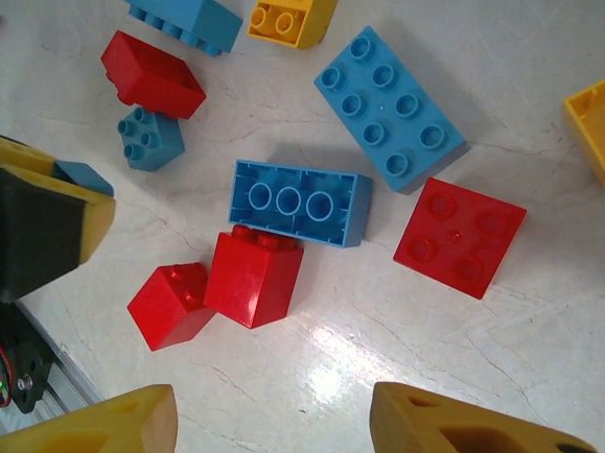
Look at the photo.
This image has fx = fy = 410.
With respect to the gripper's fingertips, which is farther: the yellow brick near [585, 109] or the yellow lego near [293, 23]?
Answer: yellow lego
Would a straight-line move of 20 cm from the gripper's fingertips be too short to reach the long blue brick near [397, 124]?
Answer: No.
